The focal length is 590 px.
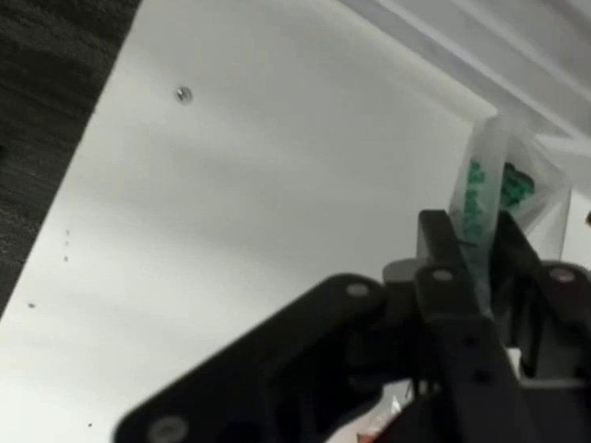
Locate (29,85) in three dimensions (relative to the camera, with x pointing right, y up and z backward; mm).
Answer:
(-456, 237, -1071)

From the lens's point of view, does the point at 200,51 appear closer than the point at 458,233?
No

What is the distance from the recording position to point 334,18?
30.6 cm

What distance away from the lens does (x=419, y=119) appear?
324 millimetres

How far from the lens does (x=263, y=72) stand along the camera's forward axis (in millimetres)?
306

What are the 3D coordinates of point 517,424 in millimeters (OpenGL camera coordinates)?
(28, -26, -72)

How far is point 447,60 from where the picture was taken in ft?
1.014

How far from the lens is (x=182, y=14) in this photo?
11.63 inches

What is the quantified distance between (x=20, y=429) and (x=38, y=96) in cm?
86.6

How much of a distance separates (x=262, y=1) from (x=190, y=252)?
5.33 inches

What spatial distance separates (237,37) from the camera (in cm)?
30.1

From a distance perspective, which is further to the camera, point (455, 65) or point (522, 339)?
point (455, 65)

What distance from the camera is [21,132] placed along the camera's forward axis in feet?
3.561

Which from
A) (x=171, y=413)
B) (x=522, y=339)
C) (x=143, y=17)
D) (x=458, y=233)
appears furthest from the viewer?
(x=143, y=17)

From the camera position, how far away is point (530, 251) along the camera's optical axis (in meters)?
0.136

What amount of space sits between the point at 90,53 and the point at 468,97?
906 millimetres

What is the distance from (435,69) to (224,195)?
5.30 inches

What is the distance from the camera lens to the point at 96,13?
1062mm

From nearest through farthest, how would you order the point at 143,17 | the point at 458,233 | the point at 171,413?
the point at 171,413 → the point at 458,233 → the point at 143,17

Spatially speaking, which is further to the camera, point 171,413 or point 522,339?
point 522,339

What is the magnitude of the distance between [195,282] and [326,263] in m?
0.073

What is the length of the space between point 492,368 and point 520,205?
10.9 centimetres

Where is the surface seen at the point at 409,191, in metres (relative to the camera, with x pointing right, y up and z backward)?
(0.065, 0.017, -0.332)
